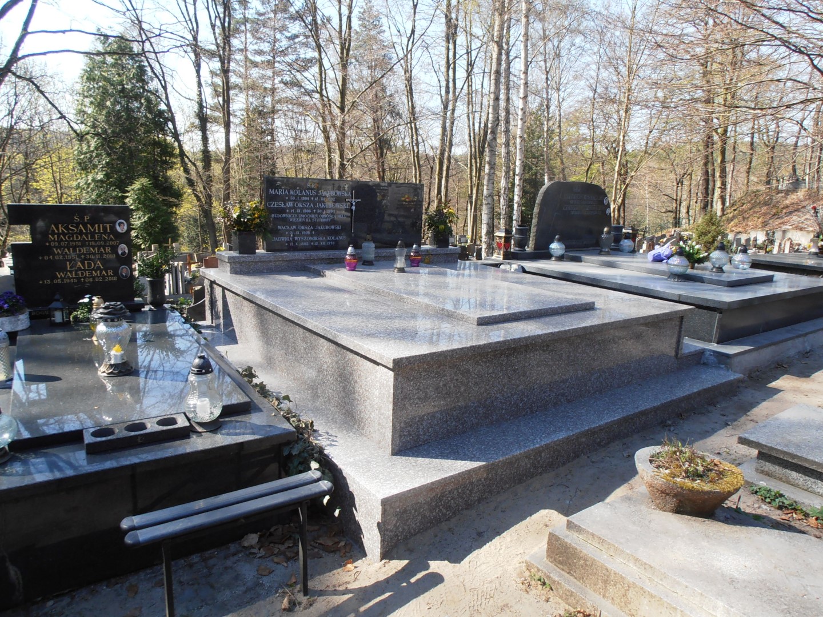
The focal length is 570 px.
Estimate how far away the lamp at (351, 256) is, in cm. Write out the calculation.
Opposite edges: (351, 244), (351, 271)
Actual size ~ 22.7 cm
Apparent size = 271 - 244 = 27 px
Distance = focal length * actual size / apparent size = 570 * 22.7 / 27 = 479.2 cm
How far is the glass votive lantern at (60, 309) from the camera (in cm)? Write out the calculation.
Opposite edges: (56, 294), (60, 324)
Actual size ~ 19.0 cm
Apparent size = sqrt((60 - 56)**2 + (324 - 294)**2) = 30 px
Distance = focal length * actual size / apparent size = 570 * 19.0 / 30 = 361.0 cm
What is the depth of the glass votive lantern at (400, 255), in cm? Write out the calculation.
Opposite edges: (400, 239), (399, 272)
Actual size ~ 27.5 cm
Apparent size = sqrt((400 - 399)**2 + (272 - 239)**2) = 33 px
Distance = focal length * actual size / apparent size = 570 * 27.5 / 33 = 475.0 cm
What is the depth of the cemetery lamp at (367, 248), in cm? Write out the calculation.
Opposite edges: (368, 234), (368, 265)
Actual size ~ 27.4 cm
Apparent size = 265 - 234 = 31 px
Distance = focal length * actual size / apparent size = 570 * 27.4 / 31 = 503.8 cm
